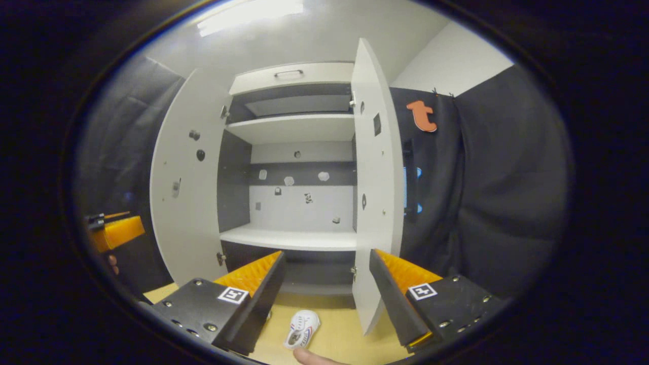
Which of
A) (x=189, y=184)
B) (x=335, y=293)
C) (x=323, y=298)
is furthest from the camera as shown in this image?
(x=323, y=298)

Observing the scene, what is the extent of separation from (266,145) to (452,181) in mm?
1113

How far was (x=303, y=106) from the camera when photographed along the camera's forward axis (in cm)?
66.1

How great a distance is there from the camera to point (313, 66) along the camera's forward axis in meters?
0.483

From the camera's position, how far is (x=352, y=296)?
0.415m

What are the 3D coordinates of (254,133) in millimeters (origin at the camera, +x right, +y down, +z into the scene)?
(-291, -248, 587)

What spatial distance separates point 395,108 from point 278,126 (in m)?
0.807

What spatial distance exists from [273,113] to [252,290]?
83.9 cm

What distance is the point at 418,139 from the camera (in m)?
0.865

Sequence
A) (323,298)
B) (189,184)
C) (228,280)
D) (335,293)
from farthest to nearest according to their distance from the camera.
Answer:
(323,298), (335,293), (189,184), (228,280)

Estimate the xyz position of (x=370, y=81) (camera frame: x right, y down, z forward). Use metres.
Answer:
(0.082, -0.221, 0.233)

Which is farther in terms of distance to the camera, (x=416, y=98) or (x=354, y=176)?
(x=416, y=98)

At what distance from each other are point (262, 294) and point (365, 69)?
41.7cm

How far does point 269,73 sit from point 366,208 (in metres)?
0.678

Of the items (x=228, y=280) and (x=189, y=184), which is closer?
(x=228, y=280)

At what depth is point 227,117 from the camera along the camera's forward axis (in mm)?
483

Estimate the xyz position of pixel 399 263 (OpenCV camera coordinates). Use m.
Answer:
(0.062, 0.074, 0.112)

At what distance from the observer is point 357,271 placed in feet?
1.308

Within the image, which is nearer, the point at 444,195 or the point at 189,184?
the point at 189,184

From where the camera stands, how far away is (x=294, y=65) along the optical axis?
19.14 inches

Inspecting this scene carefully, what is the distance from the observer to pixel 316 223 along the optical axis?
2.371ft

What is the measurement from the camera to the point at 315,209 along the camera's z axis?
726 mm

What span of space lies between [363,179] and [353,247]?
231 millimetres
